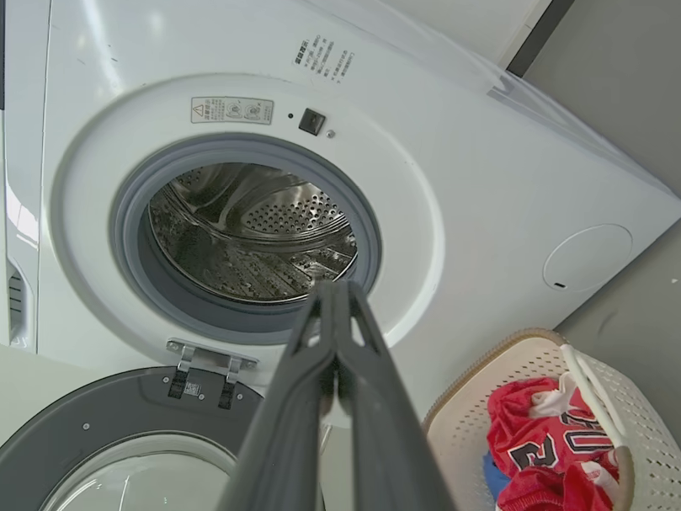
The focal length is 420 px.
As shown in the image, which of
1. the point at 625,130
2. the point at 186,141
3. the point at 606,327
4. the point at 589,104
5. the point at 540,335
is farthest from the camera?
the point at 589,104

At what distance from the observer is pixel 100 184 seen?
455 millimetres

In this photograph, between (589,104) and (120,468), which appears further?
(589,104)

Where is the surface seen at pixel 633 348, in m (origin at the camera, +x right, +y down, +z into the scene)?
(0.383, 0.121, 0.542)

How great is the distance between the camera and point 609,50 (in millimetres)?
755

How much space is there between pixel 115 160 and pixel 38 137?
0.243ft

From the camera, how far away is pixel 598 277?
56.5 cm

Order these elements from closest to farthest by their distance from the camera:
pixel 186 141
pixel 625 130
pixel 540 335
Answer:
pixel 186 141
pixel 540 335
pixel 625 130

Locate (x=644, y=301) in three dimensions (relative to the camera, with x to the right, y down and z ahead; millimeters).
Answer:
(402, 61, 551)

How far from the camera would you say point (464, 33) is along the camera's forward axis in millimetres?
919

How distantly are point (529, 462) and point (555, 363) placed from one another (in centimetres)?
13.4

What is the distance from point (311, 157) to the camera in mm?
456

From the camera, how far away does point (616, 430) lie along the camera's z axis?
0.371 meters

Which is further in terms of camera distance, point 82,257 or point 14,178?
point 82,257

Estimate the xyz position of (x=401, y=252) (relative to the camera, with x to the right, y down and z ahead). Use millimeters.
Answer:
(77, -4, 538)

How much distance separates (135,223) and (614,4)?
90.9cm

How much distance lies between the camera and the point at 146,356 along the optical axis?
2.058ft

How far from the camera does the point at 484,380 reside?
1.936ft

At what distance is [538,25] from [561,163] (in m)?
0.630

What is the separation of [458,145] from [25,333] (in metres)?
0.644

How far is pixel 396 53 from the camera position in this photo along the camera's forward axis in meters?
0.376

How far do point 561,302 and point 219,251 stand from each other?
2.095 ft

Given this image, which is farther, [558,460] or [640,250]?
[640,250]
